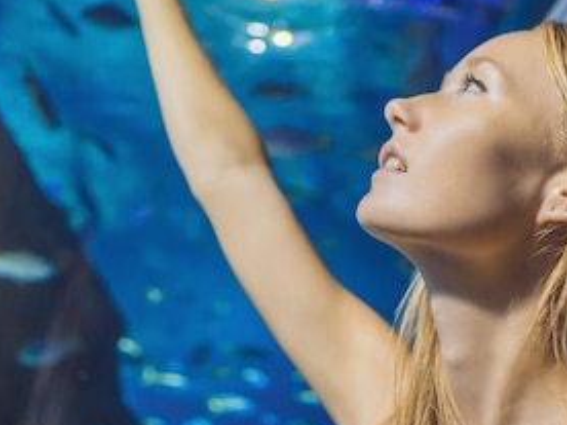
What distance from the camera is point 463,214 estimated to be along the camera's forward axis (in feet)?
5.33

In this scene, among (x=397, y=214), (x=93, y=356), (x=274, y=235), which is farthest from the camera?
(x=93, y=356)

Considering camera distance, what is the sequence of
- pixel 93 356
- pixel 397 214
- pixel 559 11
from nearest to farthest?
pixel 397 214 → pixel 559 11 → pixel 93 356

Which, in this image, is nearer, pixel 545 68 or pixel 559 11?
pixel 545 68

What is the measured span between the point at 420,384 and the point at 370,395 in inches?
5.8

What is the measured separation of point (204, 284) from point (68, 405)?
4.32ft

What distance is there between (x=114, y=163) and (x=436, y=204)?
4.41 m

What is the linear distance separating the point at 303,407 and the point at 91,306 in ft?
5.38

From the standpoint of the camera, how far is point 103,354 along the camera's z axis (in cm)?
559

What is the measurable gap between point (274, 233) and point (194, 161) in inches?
9.2

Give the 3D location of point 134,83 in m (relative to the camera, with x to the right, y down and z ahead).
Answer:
(-0.79, -0.69, 5.69)

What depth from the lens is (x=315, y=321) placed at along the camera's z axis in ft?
6.62

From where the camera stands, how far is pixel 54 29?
5451 mm

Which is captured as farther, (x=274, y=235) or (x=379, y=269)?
(x=379, y=269)

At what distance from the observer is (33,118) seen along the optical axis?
17.9 feet

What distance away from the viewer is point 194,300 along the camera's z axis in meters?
6.29

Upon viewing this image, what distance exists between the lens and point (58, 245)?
537cm

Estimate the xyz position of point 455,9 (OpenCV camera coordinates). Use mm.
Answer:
(820, -972, 5055)

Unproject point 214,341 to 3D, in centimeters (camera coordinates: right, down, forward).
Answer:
(-40, 75, 633)

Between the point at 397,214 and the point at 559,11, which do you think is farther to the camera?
the point at 559,11

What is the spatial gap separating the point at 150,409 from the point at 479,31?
2770 millimetres

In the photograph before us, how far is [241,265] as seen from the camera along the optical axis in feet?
6.88

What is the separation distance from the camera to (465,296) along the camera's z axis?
1.72 meters
